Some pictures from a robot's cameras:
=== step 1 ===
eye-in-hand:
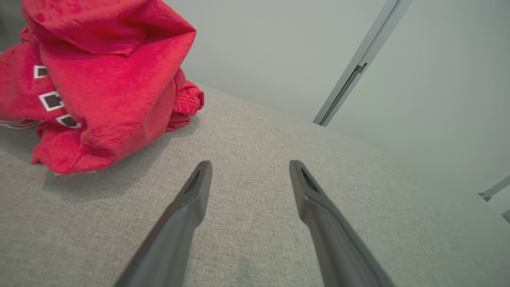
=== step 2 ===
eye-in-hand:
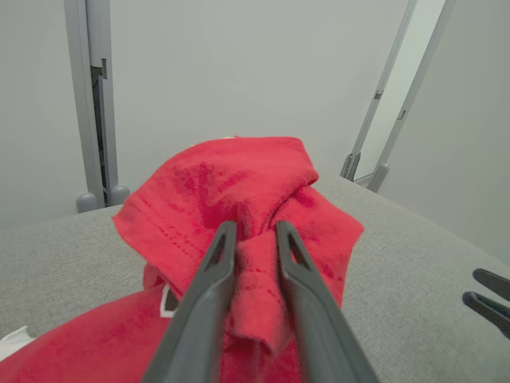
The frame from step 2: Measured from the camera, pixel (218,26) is 0.573 m away.
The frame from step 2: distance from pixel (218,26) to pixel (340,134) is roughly 0.680 m
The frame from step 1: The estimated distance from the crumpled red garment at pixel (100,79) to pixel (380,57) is 0.717 m.
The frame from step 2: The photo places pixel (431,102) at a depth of 0.891 m.
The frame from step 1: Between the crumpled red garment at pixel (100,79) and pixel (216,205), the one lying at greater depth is pixel (216,205).
